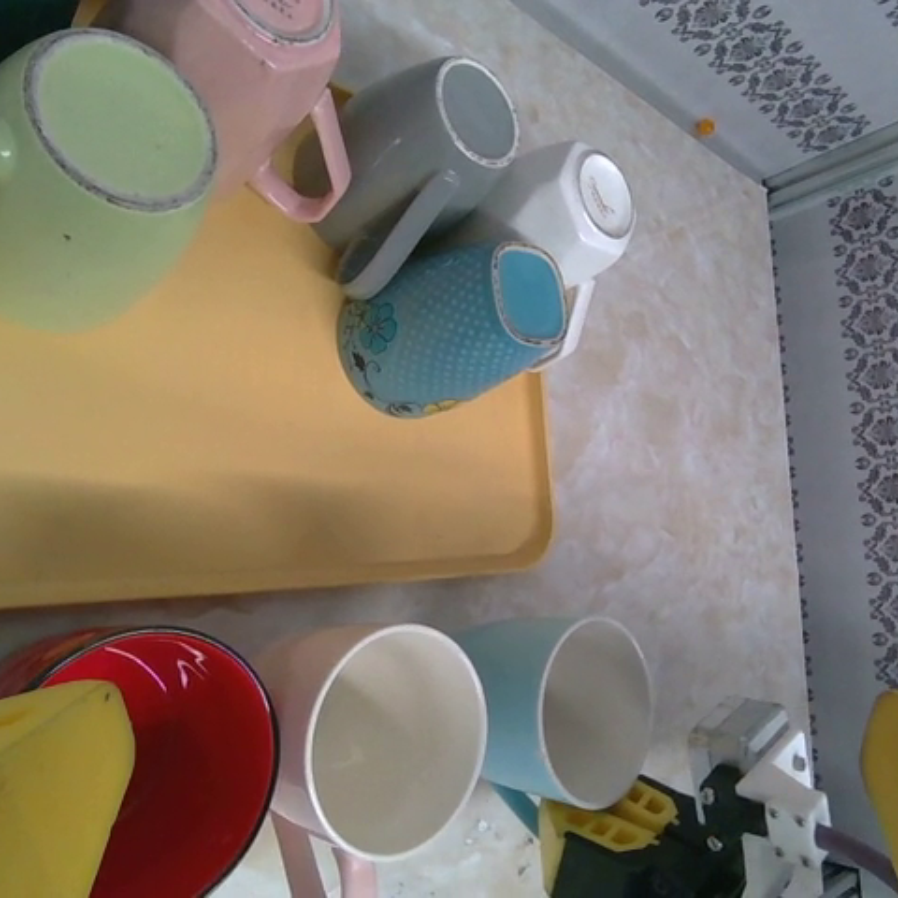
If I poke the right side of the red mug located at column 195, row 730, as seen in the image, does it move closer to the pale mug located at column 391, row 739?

No

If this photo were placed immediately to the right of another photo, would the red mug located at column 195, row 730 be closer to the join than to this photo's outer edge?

Yes

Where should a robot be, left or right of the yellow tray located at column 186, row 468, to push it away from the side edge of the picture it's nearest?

Left

